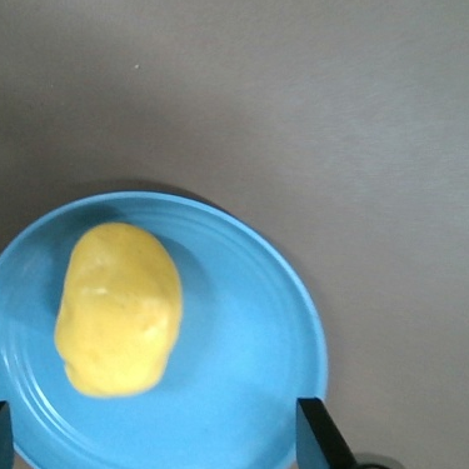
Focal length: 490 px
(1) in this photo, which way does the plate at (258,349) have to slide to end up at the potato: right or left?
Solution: Left
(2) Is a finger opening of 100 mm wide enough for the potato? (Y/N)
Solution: Y
